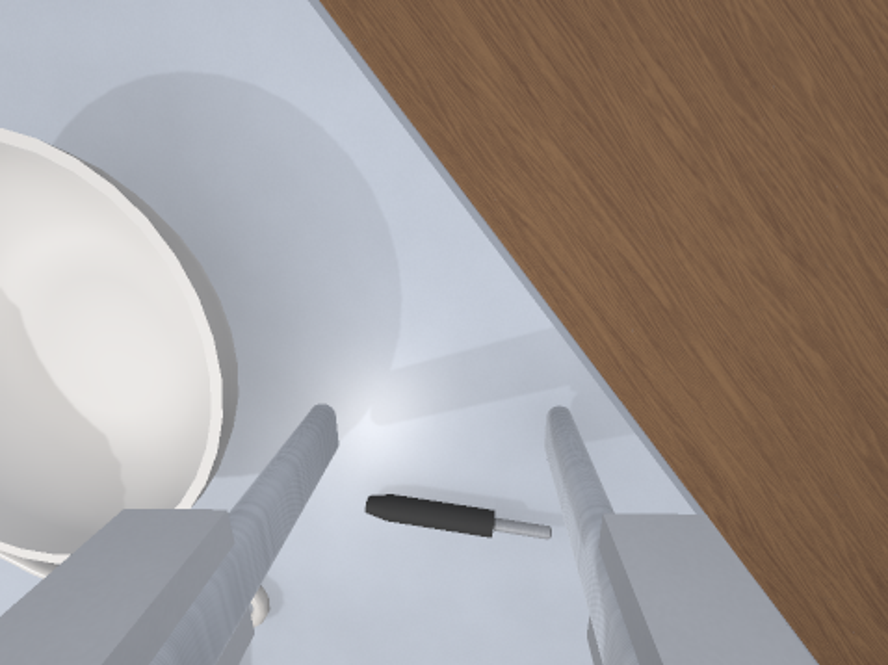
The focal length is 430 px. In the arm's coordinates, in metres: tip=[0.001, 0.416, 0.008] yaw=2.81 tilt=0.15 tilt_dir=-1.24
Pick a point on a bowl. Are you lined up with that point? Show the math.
Bowl: pixel (101, 355)
Going straight down, the gripper lands at: (446, 419)
Offset right in the picture ≈ -0.110 m
Offset up in the picture ≈ 0.018 m
Picture right, in the arm's axes = (cos(yaw), sin(yaw)) = (cos(2.81), sin(2.81)) = (-0.946, 0.326)
Picture up, in the arm's axes = (-sin(yaw), cos(yaw)) = (-0.326, -0.946)
Move = offset right × picture right + offset up × picture up = -0.110 × (-0.946, 0.326) + 0.018 × (-0.326, -0.946) = (0.098, -0.053) m
Target = tip + move = (0.001, 0.416) + (0.098, -0.053) = (0.099, 0.363) m
Distance to move = √(0.098² + (-0.053)²) = 0.111 m
Lined up (within 0.02 m)? 0.111 ≥ 0.02, so no
